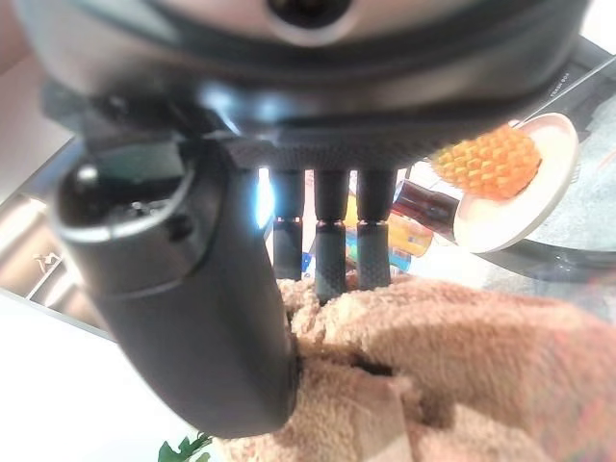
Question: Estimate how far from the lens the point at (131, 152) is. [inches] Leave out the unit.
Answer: 1.9

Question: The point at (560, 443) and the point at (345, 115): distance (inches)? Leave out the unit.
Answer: 3.7

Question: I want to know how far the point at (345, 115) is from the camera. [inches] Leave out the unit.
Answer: 2.0

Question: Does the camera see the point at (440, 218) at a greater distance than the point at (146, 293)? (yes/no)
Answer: Yes

